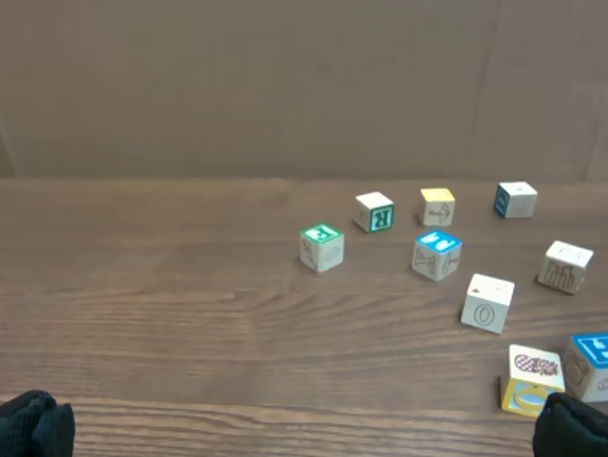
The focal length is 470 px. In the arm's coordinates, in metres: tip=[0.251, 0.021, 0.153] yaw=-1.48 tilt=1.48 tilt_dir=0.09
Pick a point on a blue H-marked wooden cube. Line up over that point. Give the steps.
Blue H-marked wooden cube: pixel (604, 364)
Spot straight below the gripper: below the picture
Error right in the picture ≈ 0.192 m
Error up in the picture ≈ 0.142 m
Picture right, in the arm's axes = (cos(yaw), sin(yaw)) = (cos(-1.48), sin(-1.48)) = (0.091, -0.996)
Picture up, in the arm's axes = (-sin(yaw), cos(yaw)) = (0.996, 0.091)
Move = error right * picture right + error up * picture up = 0.192 * (0.091, -0.996) + 0.142 * (0.996, 0.091) = (0.159, -0.178) m
Target = tip + move = (0.251, 0.021) + (0.159, -0.178) = (0.410, -0.157) m
Length of the move = sqrt(0.159^2 + (-0.178)^2) = 0.239 m
Lined up before the move (within 0.02 m)? 0.239 >= 0.02, so no
